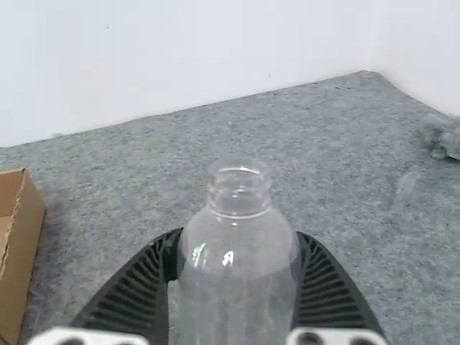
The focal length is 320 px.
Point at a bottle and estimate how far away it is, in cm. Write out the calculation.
Pixel: (238, 254)
Edge pixels: (177, 251), (299, 251)
Apparent span = 299 - 177 = 122 px
Actual span ≈ 4.2 cm
Distance = focal length * actual span / apparent span = 320 * 4.2 / 122 = 11.0 cm
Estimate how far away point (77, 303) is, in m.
0.260
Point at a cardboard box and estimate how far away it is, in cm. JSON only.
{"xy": [21, 203], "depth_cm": 28.7}
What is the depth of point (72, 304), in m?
0.260
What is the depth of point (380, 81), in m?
0.571
